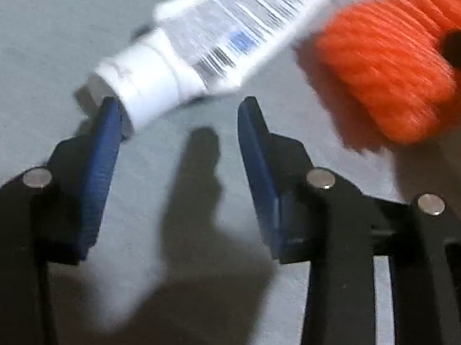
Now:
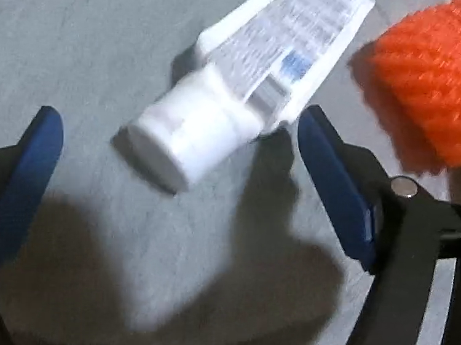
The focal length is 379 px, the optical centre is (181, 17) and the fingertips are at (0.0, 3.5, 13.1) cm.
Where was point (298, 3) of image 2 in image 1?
out of view
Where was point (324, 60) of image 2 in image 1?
[271, 41]
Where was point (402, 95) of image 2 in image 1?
[345, 74]
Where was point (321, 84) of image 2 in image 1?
[268, 62]
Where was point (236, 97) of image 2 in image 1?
[183, 60]
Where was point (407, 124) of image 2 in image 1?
[350, 101]
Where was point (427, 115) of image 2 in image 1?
[370, 93]
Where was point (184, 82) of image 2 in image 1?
[137, 43]
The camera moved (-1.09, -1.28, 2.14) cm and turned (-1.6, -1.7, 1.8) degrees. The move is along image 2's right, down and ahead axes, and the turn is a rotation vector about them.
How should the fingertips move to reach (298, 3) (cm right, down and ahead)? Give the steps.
Match in image 1: out of view, so can't triangulate
Estimated depth ≈ 16.4 cm
Right of the camera = (x - centre x) · depth / focal length = (298 - 181) · 16.4 / 379 = 5.1 cm
Down from the camera = (y - centre y) · depth / focal length = (3 - 17) · 16.4 / 379 = -0.6 cm
From the fingertips = (right, down, depth) - fingertips = (5.1, -0.6, 16.4) - (0.0, 3.5, 13.1) = (5.1, -4.1, 3.3) cm
If I closed now, would that point be between the fingertips? no
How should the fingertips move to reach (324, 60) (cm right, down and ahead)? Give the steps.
Match in image 1: (271, 41)
Lens distortion: too large to triangulate
Estimated depth ≈ 14.8 cm
Right of the camera ≈ 5.9 cm
Down from the camera ≈ 1.8 cm
From the fingertips = (right, down, depth) - fingertips = (5.9, 1.8, 14.8) - (0.0, 3.5, 13.1) = (5.9, -1.7, 1.7) cm
If I closed now, would that point be between the fingertips? no
